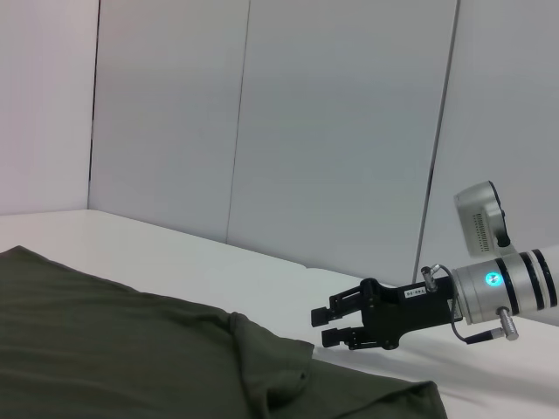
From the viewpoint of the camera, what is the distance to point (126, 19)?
44.00 inches

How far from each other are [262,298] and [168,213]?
440 millimetres

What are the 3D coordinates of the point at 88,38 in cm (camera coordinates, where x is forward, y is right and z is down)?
(113.5, -39.1, -36.9)

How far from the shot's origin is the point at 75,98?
3.732 ft

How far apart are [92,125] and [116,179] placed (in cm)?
13.4

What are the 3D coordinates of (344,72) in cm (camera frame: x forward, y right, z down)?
(89.5, 11.9, -23.5)

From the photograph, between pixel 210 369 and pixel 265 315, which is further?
pixel 265 315

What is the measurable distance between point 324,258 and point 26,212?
0.621 m

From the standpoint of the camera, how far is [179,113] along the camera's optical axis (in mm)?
1073

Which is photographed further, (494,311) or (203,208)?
(203,208)

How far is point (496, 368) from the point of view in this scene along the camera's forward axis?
592 mm

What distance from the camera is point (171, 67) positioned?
1.072 m

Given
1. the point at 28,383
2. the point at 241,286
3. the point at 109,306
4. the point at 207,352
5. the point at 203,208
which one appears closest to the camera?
the point at 28,383

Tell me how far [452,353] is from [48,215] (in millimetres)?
841

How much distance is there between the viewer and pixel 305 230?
3.135 ft

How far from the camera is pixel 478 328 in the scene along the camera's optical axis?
717 millimetres

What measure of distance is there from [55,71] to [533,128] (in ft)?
2.918

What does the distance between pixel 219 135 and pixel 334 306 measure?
0.551 m

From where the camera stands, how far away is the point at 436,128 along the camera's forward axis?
0.829m

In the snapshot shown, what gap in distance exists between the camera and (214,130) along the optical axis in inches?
40.72

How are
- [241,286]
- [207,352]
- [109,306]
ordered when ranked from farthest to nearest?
1. [241,286]
2. [109,306]
3. [207,352]

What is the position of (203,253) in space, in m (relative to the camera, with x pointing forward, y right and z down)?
(0.949, -0.125, 0.073)

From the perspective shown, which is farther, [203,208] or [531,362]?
[203,208]
